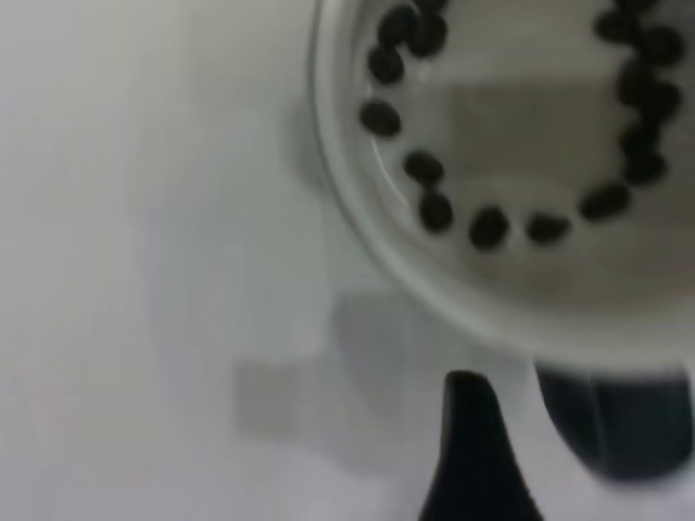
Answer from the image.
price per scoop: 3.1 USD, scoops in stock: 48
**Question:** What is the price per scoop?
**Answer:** 3.1 USD

**Question:** From this vantage point, how far off is the spot at pixel 602,81 (m)?
**Answer:** 0.18 meters

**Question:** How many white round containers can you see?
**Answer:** One

**Question:** Compute the depth of the cup at 510,118 in camera coordinates. Measure in m.
**Answer:** 0.18 meters

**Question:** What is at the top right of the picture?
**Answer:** A white round container holding dark beans

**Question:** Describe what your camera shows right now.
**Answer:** A white round container with small dark bean-like pieces inside sits over a pale surface, with dark gripper-like tips near the bottom of the view.

**Question:** What is the true 3D distance from the spot at pixel 248,317 to the cup at 510,118 (m)?
**Answer:** 0.09 meters

